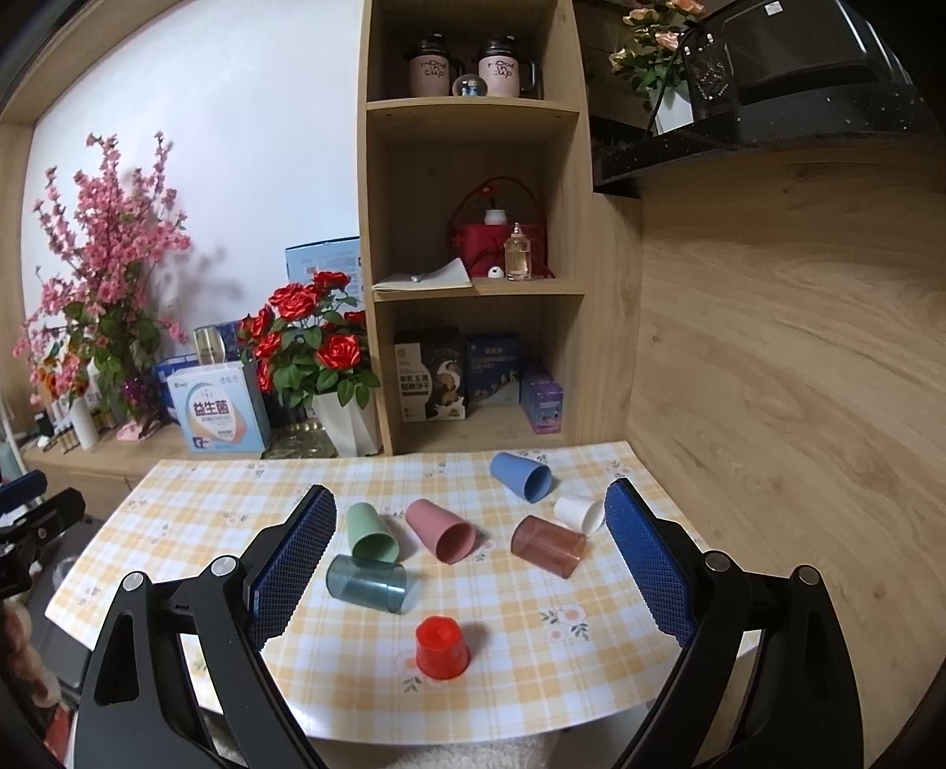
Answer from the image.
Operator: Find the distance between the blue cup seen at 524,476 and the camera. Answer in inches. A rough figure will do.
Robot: Looks like 24 inches.
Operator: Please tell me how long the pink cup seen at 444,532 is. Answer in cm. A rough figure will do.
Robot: That's around 12 centimeters.
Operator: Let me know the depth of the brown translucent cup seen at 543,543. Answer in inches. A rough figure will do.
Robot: 18 inches from the camera.
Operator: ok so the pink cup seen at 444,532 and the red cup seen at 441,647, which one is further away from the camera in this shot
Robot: I think the pink cup.
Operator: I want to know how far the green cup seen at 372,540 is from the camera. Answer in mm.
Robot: About 517 millimeters.
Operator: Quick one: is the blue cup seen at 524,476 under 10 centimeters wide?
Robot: Yes.
